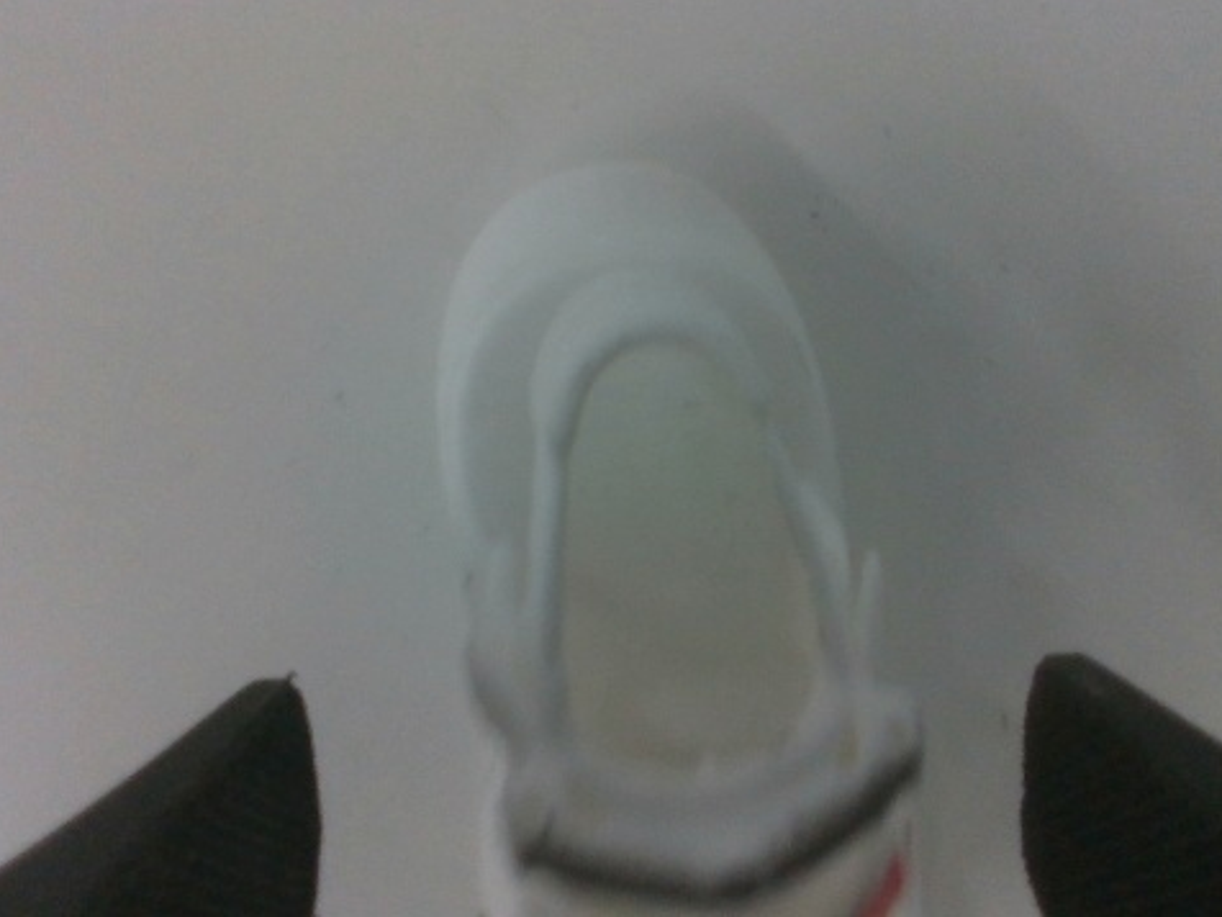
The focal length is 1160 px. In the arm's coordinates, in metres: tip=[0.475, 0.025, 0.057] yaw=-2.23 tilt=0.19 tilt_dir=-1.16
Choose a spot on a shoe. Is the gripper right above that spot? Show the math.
Shoe: at (661, 558)
Spot straight below the gripper: (637, 584)
Gap right in the image ≈ 0.003 m
Gap up in the image ≈ 0.004 m
Image right, in the arm's axes = (cos(yaw), sin(yaw)) = (cos(-2.23), sin(-2.23)) = (-0.612, -0.790)
Image up, in the arm's axes = (-sin(yaw), cos(yaw)) = (0.790, -0.612)
Move = gap right · image right + gap up · image up = 0.003 · (-0.612, -0.790) + 0.004 · (0.790, -0.612) = (0.001, -0.005) m
Goal = tip + move = (0.475, 0.025) + (0.001, -0.005) = (0.476, 0.020) m
Length of the move = √(0.001² + (-0.005)²) = 0.005 m
Lined up (within 0.02 m)? 0.005 < 0.02, so yes
